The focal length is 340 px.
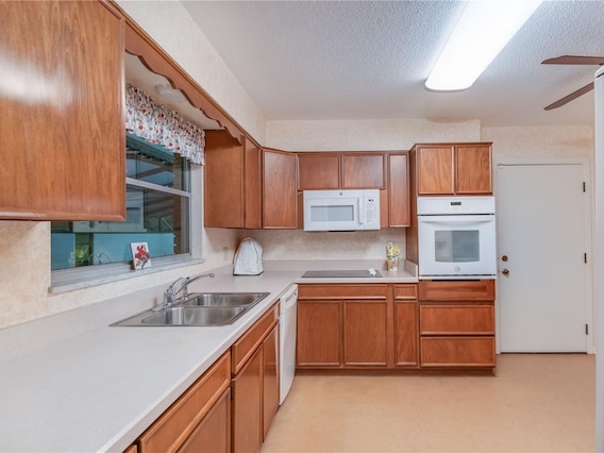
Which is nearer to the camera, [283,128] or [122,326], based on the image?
[122,326]

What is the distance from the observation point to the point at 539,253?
3430mm

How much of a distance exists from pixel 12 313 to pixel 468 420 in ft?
8.33

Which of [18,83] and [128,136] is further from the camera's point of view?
[128,136]

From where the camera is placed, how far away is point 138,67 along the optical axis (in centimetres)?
155

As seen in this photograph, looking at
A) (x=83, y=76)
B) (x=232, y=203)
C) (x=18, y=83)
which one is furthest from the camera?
(x=232, y=203)

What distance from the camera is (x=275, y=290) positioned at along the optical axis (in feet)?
7.66

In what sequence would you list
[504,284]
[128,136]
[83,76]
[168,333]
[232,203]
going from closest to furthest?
1. [83,76]
2. [168,333]
3. [128,136]
4. [232,203]
5. [504,284]

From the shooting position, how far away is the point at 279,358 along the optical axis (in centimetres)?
228

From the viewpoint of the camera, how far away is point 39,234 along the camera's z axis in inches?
49.0

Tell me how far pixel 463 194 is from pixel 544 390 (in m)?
1.70

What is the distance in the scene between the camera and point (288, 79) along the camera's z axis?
2558 millimetres

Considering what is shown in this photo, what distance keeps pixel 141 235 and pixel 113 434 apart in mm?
1529

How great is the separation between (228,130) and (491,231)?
2.30 m

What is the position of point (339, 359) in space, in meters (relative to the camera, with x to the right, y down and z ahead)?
(0.33, 1.17, 2.94)

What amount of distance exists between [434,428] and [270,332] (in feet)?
4.08

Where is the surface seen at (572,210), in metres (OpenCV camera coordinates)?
(2.83, -0.17, 3.40)

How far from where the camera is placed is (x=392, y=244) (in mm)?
3451

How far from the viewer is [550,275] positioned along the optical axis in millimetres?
3421

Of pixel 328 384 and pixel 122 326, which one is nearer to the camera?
pixel 122 326

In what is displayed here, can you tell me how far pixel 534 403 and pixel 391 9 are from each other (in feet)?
9.26

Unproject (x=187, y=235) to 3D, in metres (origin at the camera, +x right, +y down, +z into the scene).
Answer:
(-0.88, 0.07, 2.65)

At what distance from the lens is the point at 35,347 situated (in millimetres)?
1169
